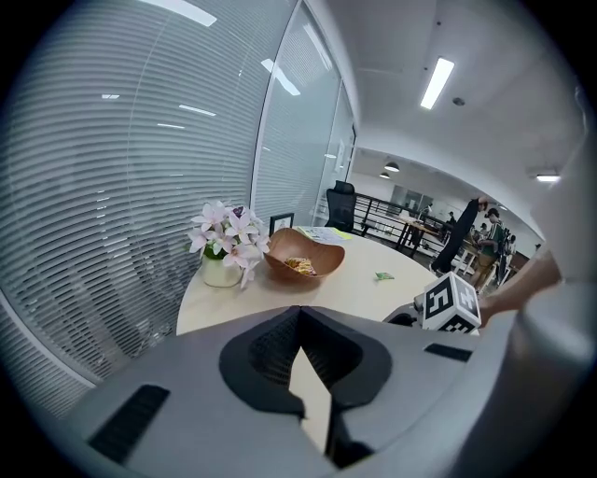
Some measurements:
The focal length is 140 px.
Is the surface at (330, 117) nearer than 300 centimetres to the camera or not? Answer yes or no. Yes.
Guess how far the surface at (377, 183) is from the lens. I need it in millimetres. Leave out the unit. 3363
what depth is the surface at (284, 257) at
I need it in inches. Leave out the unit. 18.1
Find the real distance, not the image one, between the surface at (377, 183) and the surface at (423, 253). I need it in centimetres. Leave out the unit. 221.8
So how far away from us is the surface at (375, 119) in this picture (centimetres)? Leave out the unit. 236.6
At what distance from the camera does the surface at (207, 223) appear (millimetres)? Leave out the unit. 255
